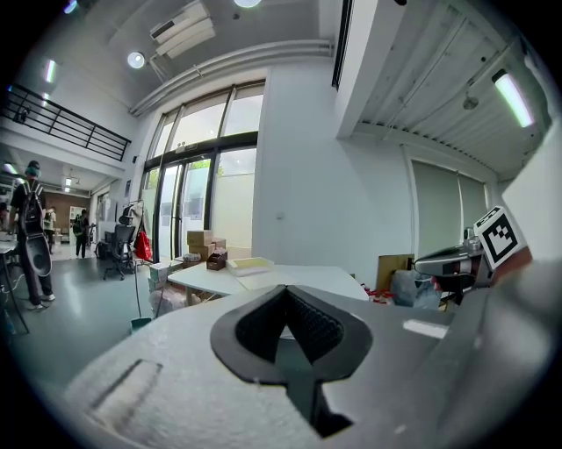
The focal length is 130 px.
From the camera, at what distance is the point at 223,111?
7.239 feet

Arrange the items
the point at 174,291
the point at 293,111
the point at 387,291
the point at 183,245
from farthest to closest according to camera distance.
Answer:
the point at 183,245
the point at 293,111
the point at 387,291
the point at 174,291

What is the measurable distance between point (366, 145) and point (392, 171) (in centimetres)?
53.3

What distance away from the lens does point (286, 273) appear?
2.950ft

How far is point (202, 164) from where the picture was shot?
2.244 m

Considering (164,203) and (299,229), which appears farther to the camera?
(164,203)

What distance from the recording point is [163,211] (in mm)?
2331

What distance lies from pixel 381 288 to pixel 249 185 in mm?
2478

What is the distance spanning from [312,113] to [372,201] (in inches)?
62.91

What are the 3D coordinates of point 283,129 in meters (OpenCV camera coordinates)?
(0.022, -1.397, 1.732)

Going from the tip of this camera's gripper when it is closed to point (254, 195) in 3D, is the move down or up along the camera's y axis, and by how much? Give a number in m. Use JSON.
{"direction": "up", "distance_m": 0.410}

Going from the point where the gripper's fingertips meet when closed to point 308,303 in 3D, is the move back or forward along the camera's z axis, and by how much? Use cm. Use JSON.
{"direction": "back", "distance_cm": 3.0}

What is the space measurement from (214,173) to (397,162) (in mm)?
2975

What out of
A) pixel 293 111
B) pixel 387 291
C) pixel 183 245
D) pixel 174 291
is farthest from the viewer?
pixel 183 245

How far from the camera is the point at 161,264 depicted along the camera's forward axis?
40.32 inches

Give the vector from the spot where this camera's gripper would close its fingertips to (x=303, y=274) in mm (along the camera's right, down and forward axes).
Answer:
(143, 305, 768)

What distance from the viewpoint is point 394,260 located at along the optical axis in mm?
1414

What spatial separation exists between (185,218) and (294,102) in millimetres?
2871

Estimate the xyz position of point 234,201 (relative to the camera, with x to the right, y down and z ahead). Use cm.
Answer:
(-79.0, -35.6, 210.4)

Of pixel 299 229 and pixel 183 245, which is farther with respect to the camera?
pixel 183 245

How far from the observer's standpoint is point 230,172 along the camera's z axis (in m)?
2.151

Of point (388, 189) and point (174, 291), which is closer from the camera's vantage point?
point (174, 291)

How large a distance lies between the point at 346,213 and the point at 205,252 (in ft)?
5.782

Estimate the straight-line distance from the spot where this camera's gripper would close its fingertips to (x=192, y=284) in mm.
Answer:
740

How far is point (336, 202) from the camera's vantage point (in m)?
1.586

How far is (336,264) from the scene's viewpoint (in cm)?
155.3

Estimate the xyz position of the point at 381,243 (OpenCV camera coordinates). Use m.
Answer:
(1.302, 0.271, 1.477)
